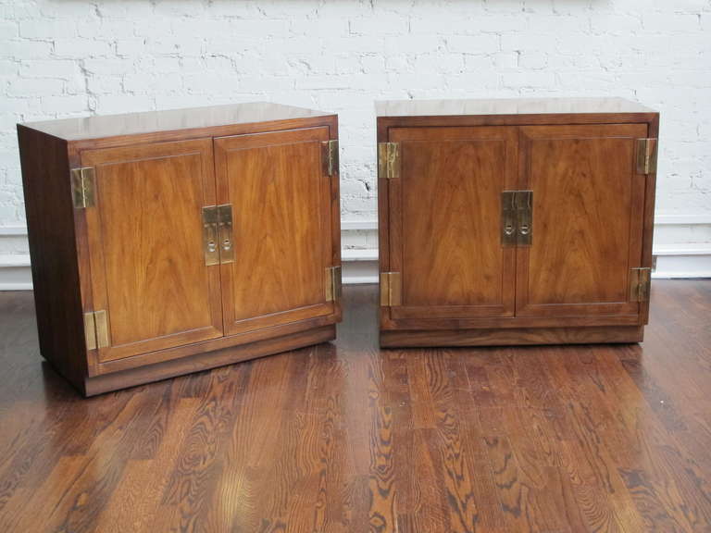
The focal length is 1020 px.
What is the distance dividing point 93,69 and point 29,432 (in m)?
1.88

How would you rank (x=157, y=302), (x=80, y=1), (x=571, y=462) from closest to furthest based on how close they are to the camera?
1. (x=571, y=462)
2. (x=157, y=302)
3. (x=80, y=1)

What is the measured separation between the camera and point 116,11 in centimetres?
432

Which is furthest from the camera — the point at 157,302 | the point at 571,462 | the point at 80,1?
the point at 80,1

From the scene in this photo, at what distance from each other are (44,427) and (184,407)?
1.41 ft

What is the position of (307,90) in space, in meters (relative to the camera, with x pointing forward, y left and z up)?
(4.44, 0.21, 0.77)

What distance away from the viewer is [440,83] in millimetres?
4434

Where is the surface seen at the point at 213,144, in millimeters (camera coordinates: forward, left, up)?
(3332, 465, 398)

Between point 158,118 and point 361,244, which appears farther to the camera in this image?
point 361,244

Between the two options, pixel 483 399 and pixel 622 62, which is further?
pixel 622 62

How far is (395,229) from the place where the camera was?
3.56 meters

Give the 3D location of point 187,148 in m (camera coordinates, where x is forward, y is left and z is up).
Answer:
(3.29, 0.54, 0.38)

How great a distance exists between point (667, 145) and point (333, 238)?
69.8 inches

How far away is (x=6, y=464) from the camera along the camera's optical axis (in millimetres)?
2859

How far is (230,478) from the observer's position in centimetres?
276

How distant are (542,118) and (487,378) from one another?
90 cm

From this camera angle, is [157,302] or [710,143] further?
[710,143]

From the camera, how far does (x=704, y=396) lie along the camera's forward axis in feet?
10.7

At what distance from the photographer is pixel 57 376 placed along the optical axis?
3.53 m

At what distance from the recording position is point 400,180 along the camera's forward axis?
3.51m

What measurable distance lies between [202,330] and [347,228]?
1.27m

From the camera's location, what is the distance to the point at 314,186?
3.57m

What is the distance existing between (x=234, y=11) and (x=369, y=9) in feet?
1.88
